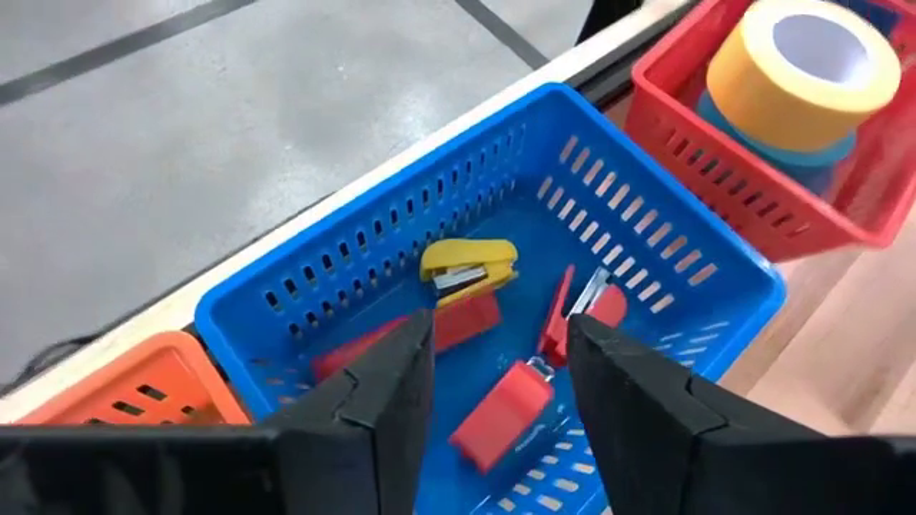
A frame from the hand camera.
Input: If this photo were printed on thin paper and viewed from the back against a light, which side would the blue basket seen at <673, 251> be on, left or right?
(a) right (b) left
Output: (b) left
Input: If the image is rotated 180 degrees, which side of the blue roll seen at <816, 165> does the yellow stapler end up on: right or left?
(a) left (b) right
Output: (b) right
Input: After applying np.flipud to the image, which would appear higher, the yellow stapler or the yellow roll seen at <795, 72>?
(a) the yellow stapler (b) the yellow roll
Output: (a) the yellow stapler
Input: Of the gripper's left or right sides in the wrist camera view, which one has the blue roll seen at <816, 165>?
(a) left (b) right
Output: (b) right
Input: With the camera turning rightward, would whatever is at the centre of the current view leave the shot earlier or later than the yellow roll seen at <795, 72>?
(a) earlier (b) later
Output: (a) earlier
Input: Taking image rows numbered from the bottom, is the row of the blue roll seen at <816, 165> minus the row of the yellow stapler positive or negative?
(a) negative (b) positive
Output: (b) positive
